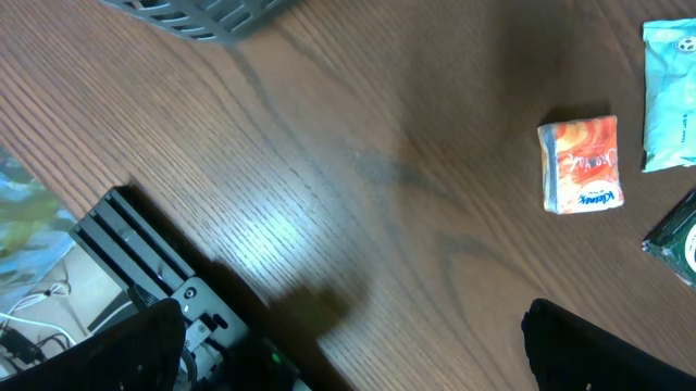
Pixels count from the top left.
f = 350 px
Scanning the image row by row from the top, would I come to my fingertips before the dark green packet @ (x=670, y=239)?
No.

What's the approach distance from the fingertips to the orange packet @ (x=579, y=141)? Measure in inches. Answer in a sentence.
The forward offset of the orange packet @ (x=579, y=141) from the gripper's fingertips along the approach axis is 7.5 inches.

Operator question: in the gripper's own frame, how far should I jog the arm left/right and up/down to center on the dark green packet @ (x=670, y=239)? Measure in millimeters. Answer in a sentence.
To line the gripper up with the dark green packet @ (x=670, y=239) in its own frame, it should move 263 millimeters to the right and 86 millimeters down.

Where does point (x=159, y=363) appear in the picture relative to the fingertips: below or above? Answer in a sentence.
Point (x=159, y=363) appears below the fingertips in the picture.

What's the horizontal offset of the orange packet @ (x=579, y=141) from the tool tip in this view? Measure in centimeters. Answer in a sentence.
The left-right offset of the orange packet @ (x=579, y=141) with respect to the end effector is 17.5 centimeters to the right.

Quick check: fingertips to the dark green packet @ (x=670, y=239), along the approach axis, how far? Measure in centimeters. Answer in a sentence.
Along the gripper's pointing direction, the dark green packet @ (x=670, y=239) lies ahead of the fingertips by 17.2 centimeters.

